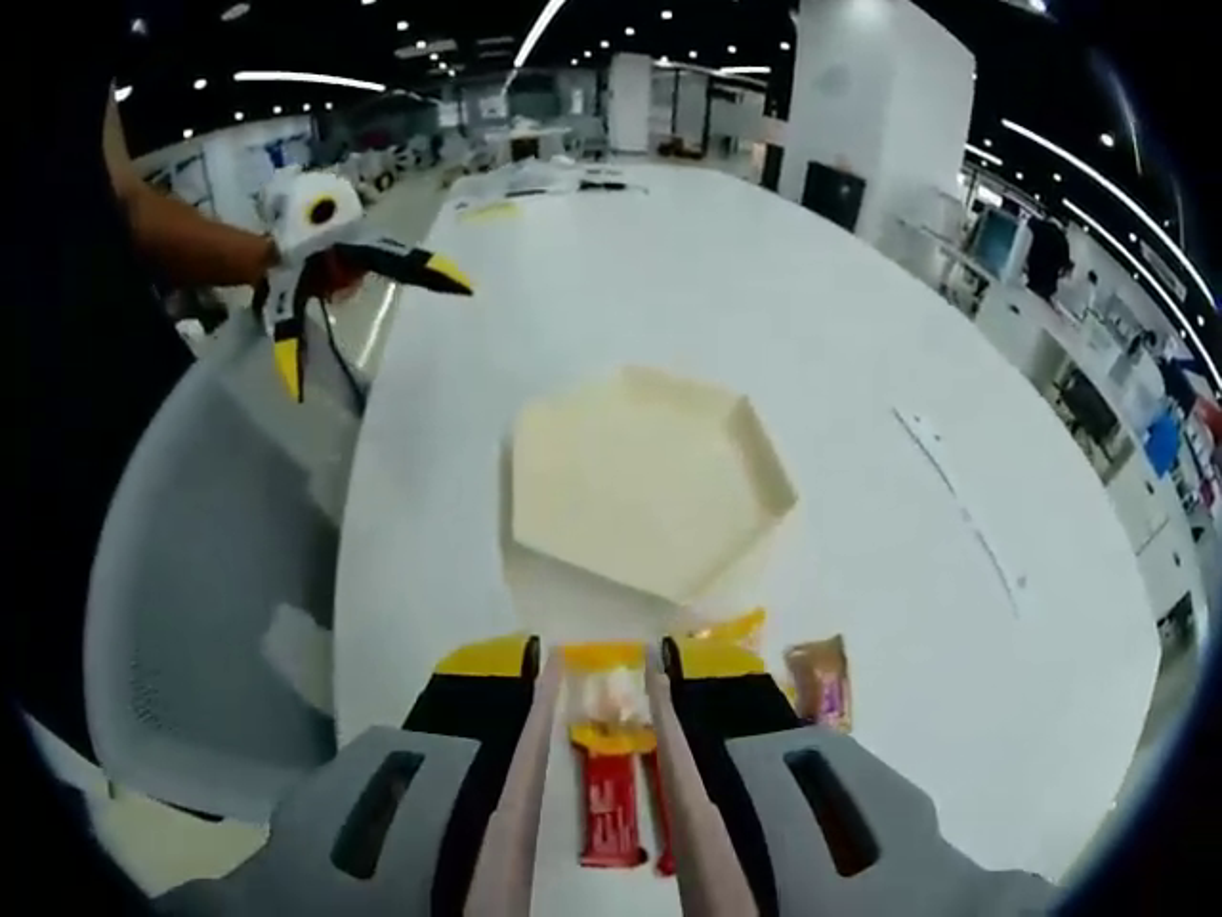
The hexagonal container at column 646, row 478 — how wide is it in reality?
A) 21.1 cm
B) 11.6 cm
A
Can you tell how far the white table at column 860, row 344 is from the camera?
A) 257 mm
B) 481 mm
B
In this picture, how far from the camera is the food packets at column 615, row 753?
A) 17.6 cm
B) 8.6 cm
A
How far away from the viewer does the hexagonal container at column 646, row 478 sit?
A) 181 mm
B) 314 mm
B
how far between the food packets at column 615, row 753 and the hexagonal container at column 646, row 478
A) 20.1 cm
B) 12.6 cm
A
